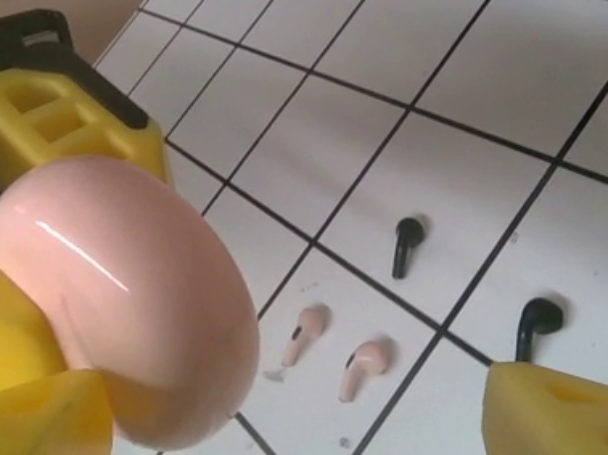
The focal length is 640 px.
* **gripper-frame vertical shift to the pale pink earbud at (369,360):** down 15 centimeters
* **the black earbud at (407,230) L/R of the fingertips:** right
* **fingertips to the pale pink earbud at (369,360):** 23 centimeters
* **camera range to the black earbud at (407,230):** 33 centimeters
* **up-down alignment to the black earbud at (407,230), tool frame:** down 11 centimeters
